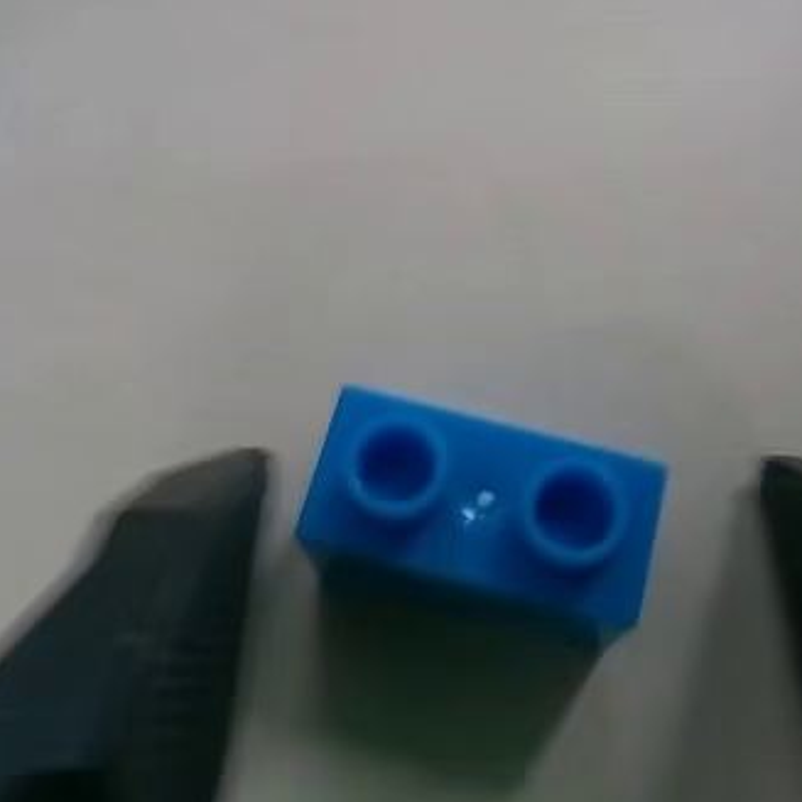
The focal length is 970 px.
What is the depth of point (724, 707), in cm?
9.8
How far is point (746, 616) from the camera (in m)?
0.101
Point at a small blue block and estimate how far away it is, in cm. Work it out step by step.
Position in the image: (432, 501)
Edge pixels: (312, 478), (647, 561)
Size in pixels = √((647 - 312)² + (561 - 478)²) = 345 px
Actual size ≈ 3.1 cm
Distance from the camera = focal length × actual size / size in pixels = 970 × 3.1 / 345 = 8.7 cm
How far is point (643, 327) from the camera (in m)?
0.110
